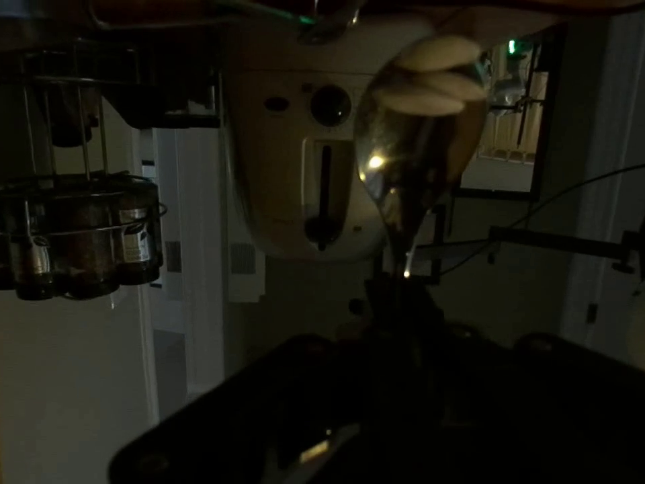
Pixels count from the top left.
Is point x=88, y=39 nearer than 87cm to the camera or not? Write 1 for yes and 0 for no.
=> 1
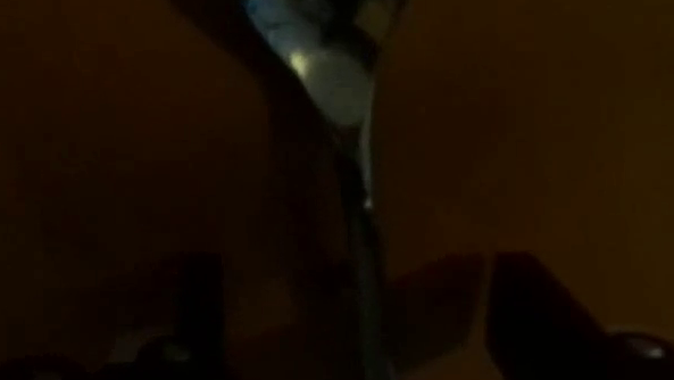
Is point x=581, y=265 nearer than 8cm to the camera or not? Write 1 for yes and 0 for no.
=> 0
